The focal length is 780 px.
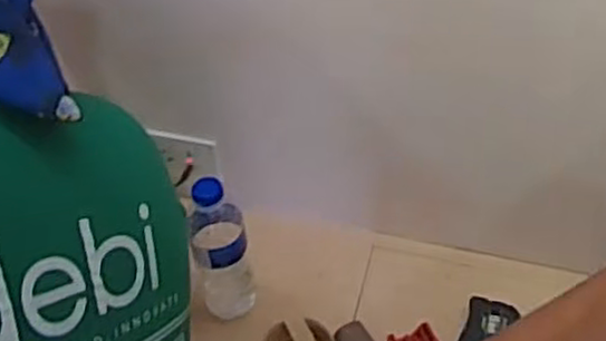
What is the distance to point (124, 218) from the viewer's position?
589 millimetres

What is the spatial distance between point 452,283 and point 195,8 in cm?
44.4

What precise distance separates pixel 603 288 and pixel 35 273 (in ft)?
1.129

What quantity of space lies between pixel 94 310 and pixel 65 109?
136 mm

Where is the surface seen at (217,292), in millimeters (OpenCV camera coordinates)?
(-96, 137, 928)

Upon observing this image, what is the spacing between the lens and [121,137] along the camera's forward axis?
602 mm

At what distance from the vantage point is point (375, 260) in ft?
3.157

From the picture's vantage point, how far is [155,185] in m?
0.634

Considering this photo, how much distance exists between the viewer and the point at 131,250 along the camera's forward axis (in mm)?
590

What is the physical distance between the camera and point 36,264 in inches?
20.42

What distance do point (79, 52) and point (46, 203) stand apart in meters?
0.396

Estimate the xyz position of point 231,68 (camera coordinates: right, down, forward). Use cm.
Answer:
(-8.3, -12.2, 92.9)

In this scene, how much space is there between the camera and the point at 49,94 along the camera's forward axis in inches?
21.19

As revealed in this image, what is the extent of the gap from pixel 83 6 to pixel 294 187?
0.319 metres

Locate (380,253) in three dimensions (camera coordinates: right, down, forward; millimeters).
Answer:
(95, 99, 963)

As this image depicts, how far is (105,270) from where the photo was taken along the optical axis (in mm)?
564

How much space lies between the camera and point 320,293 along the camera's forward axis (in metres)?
0.956
